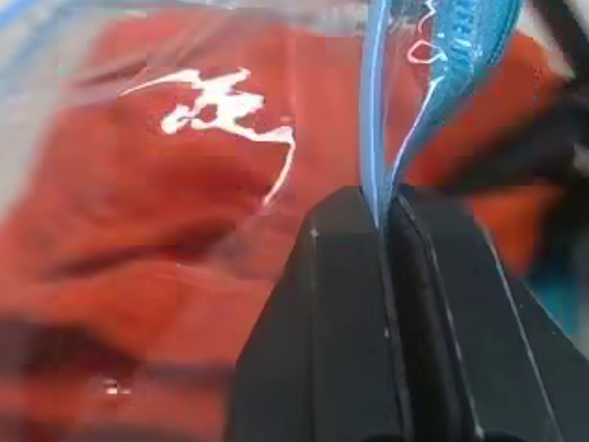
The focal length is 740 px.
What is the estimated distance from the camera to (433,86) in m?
0.10

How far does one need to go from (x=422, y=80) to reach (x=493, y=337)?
0.170 feet

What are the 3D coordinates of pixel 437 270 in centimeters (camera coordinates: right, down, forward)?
(1.4, 0.5, 7.1)

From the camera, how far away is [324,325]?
0.219ft

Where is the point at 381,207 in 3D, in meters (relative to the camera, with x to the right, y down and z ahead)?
(0.010, -0.002, 0.088)

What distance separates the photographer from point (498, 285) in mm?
70

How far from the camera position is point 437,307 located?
2.66 inches

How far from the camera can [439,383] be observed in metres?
0.06

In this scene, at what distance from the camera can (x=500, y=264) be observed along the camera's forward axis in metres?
0.07

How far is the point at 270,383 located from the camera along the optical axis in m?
0.07

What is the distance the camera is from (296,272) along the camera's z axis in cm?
7.6

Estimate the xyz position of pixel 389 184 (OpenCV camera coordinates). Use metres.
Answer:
(0.012, -0.005, 0.092)

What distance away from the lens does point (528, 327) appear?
6.7cm
